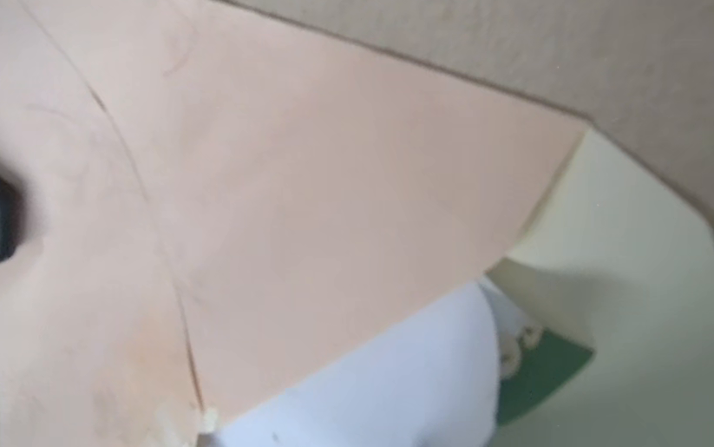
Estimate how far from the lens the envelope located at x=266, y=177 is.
3.6 inches
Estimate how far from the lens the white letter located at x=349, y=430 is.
4.0 inches
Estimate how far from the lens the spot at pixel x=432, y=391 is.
3.6 inches
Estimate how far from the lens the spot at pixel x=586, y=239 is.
2.9 inches
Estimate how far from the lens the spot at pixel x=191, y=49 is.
3.7 inches
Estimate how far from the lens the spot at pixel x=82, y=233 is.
4.7 inches
